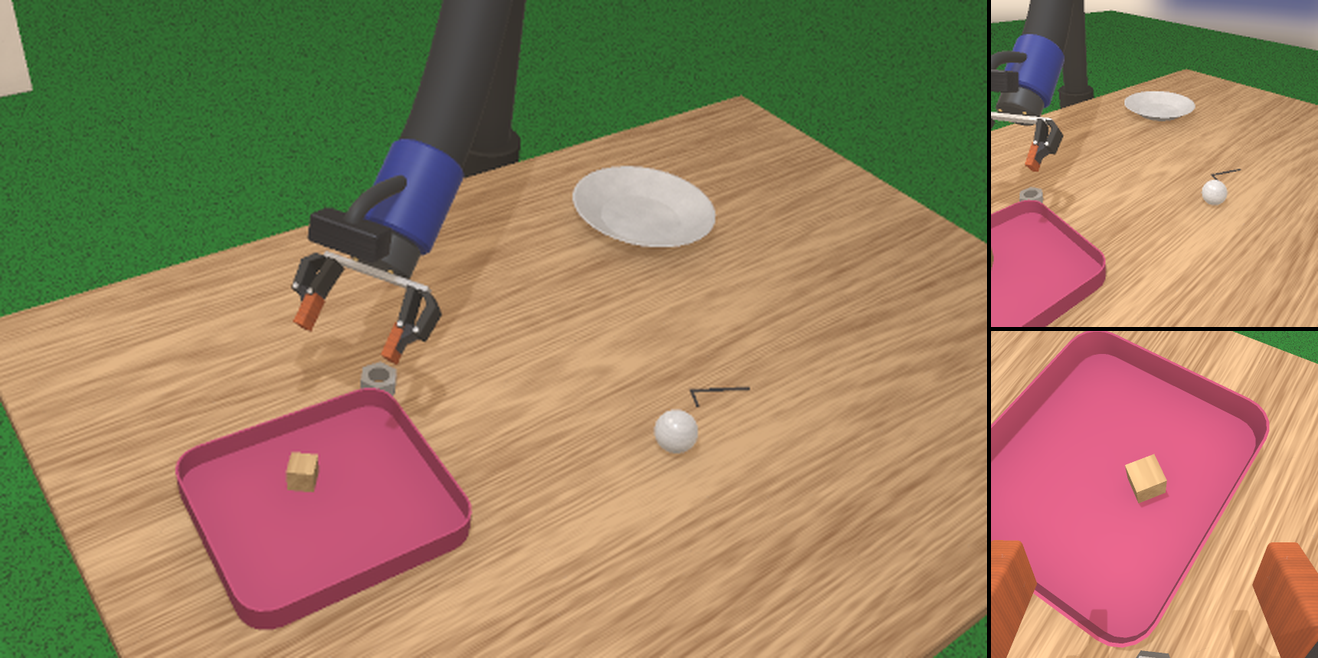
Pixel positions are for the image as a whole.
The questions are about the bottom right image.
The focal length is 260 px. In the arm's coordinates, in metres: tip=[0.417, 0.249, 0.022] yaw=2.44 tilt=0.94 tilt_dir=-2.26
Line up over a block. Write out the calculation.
Block: at (1146, 478)
Spot straight below the gripper: (1149, 580)
Gap right in the picture ≈ -0.001 m
Gap up in the picture ≈ 0.068 m
Picture right, in the arm's axes = (cos(yaw), sin(yaw)) = (cos(2.44), sin(2.44)) = (-0.764, 0.645)
Picture up, in the arm's axes = (-sin(yaw), cos(yaw)) = (-0.645, -0.764)
Move = gap right × picture right + gap up × picture up = -0.001 × (-0.764, 0.645) + 0.068 × (-0.645, -0.764) = (-0.043, -0.053) m
Target = tip + move = (0.417, 0.249) + (-0.043, -0.053) = (0.374, 0.196) m
Length of the move = √((-0.043)² + (-0.053)²) = 0.068 m
Lined up before moving (within 0.02 m)? 0.068 ≥ 0.02, so no
